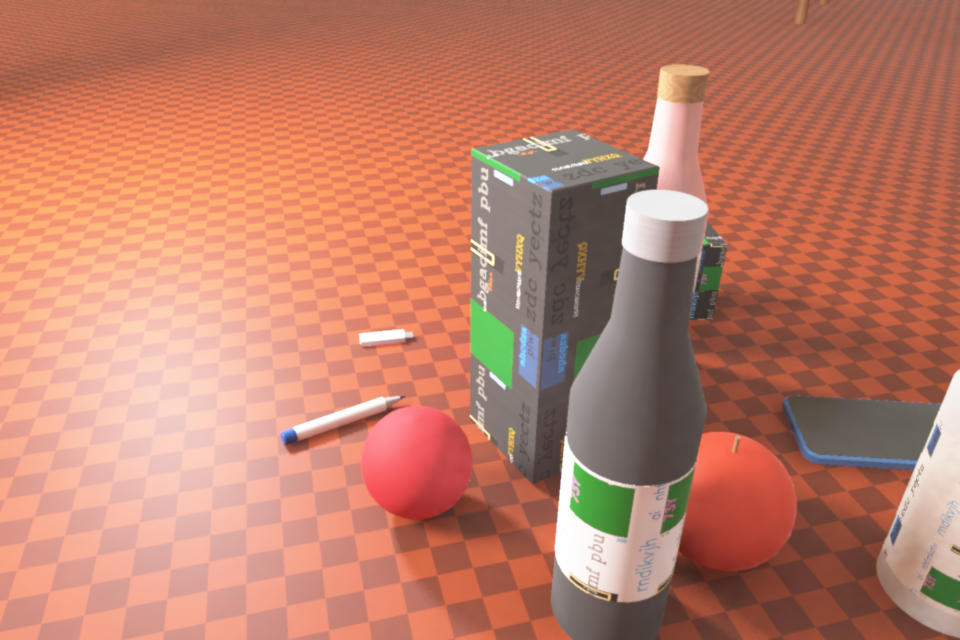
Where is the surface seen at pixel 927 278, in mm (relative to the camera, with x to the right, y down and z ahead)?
(437, -40, 732)

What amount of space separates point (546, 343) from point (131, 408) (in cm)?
31.8

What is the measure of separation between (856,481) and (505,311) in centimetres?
25.8

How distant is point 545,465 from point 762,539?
140 millimetres

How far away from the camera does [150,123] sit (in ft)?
3.711

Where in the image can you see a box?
[542, 282]

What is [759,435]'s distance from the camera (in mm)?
527

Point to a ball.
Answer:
[416,462]

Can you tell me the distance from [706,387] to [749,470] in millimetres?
184

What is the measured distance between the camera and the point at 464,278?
2.366 ft

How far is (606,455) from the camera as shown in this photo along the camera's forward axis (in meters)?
0.317

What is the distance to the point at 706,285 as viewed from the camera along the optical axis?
2.106 feet

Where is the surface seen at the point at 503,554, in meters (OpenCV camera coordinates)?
(0.014, 0.135, 0.434)

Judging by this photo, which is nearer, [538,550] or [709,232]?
[538,550]

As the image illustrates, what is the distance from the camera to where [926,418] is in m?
0.532

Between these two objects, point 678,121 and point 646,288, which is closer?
point 646,288

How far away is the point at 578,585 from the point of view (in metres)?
0.365

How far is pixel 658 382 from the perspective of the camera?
30.3 cm

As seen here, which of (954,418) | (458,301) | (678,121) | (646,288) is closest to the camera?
(646,288)
